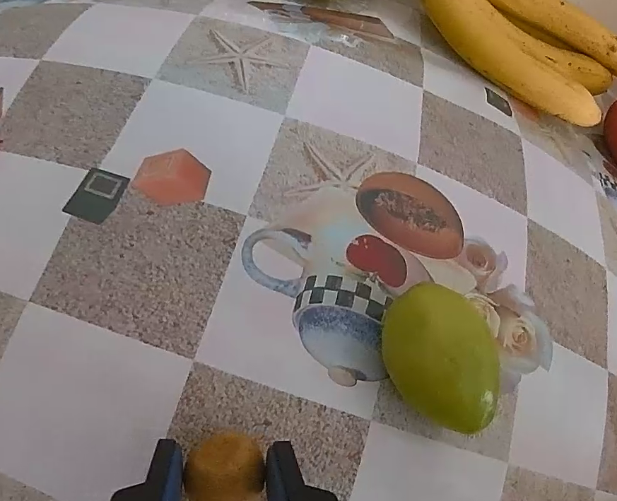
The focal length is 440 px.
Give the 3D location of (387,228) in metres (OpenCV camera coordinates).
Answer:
(0.034, -0.010, 0.185)

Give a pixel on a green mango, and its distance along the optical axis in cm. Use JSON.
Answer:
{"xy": [442, 367], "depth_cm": 12.7}

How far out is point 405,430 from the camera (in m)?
0.146

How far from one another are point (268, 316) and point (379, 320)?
43 millimetres

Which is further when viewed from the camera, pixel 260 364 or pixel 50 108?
pixel 50 108

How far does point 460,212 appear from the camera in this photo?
19.9 centimetres

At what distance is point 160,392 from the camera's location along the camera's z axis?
5.16 inches

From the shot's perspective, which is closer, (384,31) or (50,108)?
(50,108)

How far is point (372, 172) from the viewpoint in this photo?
0.644 feet

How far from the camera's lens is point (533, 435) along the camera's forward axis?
0.158 m

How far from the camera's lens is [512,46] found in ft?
0.816

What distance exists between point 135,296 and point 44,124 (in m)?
0.102

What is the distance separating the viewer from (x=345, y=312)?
161mm

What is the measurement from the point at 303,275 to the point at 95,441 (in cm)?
9.5

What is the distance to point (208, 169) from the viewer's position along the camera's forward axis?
0.177 m

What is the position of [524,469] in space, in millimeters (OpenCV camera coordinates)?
(96, 84, 150)

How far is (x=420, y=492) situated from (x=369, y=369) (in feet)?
0.163

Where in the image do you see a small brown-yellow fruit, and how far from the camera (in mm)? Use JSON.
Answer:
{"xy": [222, 484], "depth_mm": 107}

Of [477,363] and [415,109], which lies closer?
[477,363]
